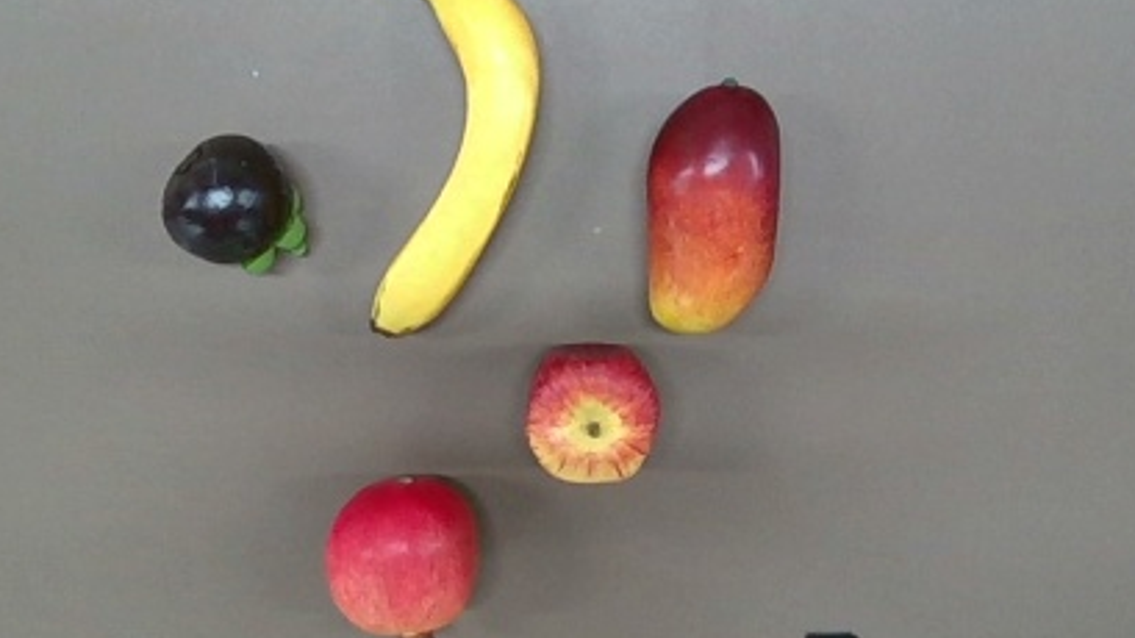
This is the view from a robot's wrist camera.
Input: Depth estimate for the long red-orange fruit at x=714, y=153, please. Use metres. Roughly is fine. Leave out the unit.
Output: 0.49
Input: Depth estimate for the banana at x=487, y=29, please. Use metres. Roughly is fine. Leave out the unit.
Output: 0.51
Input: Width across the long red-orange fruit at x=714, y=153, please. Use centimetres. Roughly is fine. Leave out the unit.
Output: 6
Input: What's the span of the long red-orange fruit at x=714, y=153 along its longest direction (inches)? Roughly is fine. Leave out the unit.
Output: 5
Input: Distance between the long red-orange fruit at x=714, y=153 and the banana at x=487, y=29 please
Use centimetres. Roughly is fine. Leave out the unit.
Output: 12
